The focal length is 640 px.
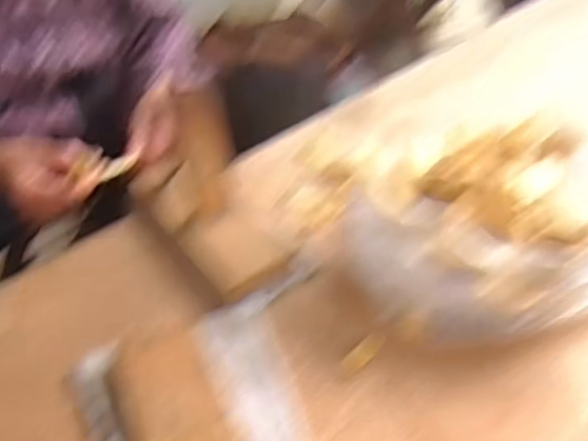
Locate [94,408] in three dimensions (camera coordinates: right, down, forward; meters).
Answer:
(-0.130, 0.123, 0.400)

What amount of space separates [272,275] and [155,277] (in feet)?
0.311

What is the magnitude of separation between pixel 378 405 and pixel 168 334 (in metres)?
0.148

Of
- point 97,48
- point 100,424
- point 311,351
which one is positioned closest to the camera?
point 100,424

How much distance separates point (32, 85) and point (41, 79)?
1.6 centimetres

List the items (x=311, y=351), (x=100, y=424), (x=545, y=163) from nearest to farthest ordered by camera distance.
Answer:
(x=100, y=424) → (x=311, y=351) → (x=545, y=163)

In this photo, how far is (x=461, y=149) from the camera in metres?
0.499

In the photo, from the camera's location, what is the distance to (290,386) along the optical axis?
16.09 inches

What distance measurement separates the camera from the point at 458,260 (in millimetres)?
428

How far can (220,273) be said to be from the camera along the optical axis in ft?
1.590

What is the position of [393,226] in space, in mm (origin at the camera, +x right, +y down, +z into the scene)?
(67, 6, 447)

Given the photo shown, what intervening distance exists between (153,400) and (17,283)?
19.7 cm

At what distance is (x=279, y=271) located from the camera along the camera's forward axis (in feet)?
1.616

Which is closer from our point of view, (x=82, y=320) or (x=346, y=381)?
(x=346, y=381)

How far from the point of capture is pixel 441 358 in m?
0.431

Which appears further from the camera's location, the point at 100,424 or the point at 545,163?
the point at 545,163

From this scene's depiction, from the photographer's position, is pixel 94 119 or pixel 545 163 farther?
pixel 94 119

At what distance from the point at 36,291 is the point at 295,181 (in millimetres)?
244

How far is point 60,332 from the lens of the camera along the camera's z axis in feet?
1.529

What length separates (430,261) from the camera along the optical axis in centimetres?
43.5

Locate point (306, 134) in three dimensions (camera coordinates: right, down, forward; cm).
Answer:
(1.1, -8.4, 66.5)

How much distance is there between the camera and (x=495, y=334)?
1.480 ft

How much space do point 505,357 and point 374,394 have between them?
9.6cm
